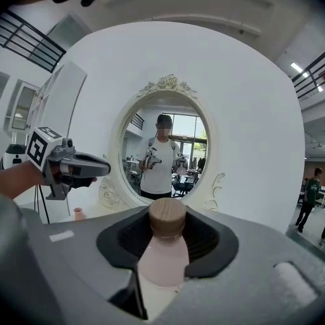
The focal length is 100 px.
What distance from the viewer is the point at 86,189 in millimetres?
546

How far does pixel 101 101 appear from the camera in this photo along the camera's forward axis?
502mm

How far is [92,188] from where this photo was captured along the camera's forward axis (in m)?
0.529

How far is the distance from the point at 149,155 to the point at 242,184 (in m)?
0.472

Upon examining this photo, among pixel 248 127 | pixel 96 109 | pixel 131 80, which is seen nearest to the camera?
pixel 248 127

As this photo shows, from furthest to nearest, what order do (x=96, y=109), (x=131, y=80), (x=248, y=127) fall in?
1. (x=96, y=109)
2. (x=131, y=80)
3. (x=248, y=127)

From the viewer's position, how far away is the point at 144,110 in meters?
0.464

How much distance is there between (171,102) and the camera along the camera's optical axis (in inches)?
17.05

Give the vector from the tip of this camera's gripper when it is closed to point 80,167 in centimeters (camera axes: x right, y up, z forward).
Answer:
(-17.1, 4.0, 6.0)

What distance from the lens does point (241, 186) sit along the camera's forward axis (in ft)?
1.171

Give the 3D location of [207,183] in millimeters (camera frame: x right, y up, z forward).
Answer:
(192, -92, 383)

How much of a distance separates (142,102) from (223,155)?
47.3 centimetres

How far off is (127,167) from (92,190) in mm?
303

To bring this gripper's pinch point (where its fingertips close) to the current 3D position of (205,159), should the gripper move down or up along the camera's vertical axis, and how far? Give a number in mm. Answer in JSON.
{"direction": "up", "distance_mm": 67}

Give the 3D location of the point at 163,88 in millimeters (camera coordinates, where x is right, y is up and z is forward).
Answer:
(1, 358, 397)

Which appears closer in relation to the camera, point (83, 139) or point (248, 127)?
point (248, 127)

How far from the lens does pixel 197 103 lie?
37.2 centimetres

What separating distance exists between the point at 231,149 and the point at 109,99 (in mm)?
709

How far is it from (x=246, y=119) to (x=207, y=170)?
31.7 cm

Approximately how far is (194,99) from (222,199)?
472 mm

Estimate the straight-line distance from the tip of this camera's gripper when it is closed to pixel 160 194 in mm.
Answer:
387

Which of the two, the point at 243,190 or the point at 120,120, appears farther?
the point at 120,120

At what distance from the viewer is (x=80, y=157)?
20.4cm

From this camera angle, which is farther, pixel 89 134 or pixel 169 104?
pixel 89 134

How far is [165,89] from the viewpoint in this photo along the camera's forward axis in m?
0.398

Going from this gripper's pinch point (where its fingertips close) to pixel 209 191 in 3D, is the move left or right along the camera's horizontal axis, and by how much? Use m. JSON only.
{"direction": "right", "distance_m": 0.207}

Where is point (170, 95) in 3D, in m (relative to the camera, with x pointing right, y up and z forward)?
(0.039, 0.335, 0.421)
